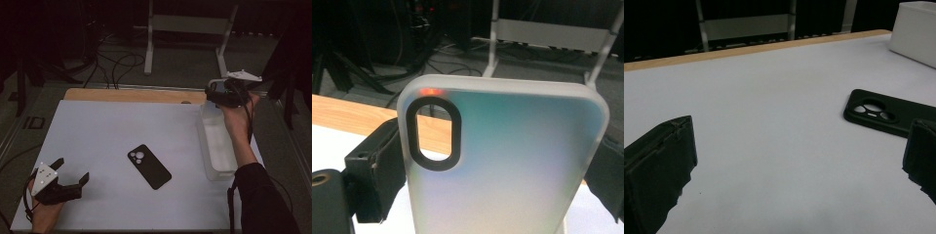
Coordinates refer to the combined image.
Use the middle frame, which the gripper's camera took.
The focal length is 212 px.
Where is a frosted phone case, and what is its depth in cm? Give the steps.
Location: (498, 161)
Endpoints: (403, 154), (594, 154)
Span in the image = 594 − 403 = 191 px
Actual span ≈ 6.9 cm
Distance = focal length × actual span ÷ span in the image = 212 × 6.9 ÷ 191 = 7.7 cm
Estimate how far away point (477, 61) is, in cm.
181.4
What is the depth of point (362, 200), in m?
0.067
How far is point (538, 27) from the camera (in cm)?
142.0
